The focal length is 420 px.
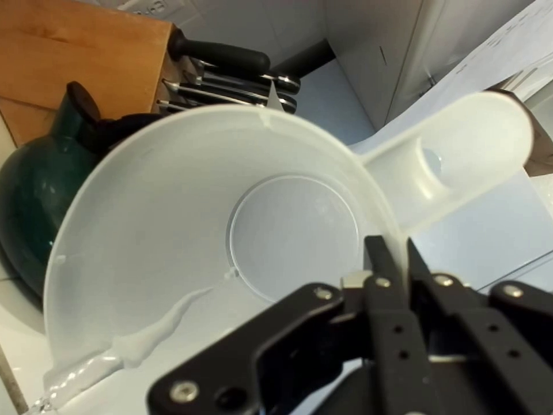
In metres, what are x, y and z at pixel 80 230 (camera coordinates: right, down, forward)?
(-0.082, 0.010, 0.185)

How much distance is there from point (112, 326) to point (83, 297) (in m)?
0.019

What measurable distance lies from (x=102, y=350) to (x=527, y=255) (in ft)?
3.701

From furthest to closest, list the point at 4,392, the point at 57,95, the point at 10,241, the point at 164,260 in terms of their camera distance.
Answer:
1. the point at 57,95
2. the point at 10,241
3. the point at 4,392
4. the point at 164,260

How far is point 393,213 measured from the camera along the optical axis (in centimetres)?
15.8

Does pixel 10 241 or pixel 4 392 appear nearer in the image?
pixel 4 392

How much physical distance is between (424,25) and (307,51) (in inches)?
30.56

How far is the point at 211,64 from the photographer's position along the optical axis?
1.676 ft

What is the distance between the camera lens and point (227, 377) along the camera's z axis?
8.9cm

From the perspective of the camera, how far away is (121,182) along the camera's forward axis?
185 millimetres

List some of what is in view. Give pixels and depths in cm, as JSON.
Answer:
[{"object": "translucent cup", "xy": [293, 230], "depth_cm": 20.4}]

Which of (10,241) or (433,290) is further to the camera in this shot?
(10,241)

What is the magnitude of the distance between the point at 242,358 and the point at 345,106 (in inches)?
43.41

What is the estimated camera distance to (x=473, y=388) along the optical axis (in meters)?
0.084

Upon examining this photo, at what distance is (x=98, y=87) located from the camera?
481mm

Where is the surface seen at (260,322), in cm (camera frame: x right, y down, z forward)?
(-0.4, 2.9, 10.7)

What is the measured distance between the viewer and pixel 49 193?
0.398 m

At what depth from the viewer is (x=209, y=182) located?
19.8 centimetres
